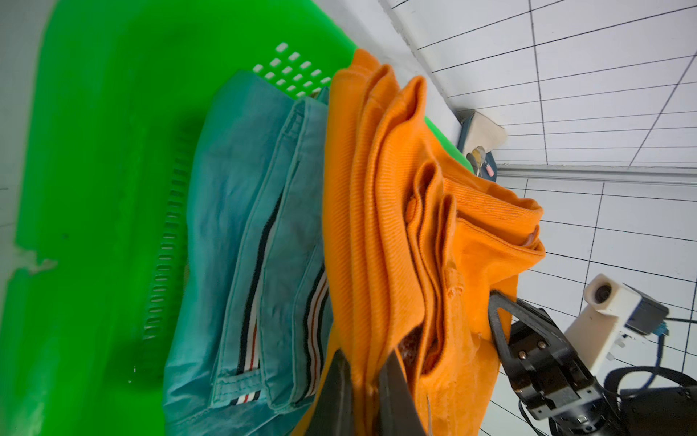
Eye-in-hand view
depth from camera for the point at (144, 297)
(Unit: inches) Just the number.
6.4
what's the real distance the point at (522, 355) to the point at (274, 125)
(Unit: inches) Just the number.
11.6
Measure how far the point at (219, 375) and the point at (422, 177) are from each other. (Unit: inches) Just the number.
6.3
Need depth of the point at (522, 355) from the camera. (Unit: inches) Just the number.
9.4
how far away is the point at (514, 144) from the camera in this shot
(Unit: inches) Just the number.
23.9
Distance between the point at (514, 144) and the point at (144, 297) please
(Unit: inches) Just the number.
29.1
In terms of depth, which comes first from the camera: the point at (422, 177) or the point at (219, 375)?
point at (422, 177)
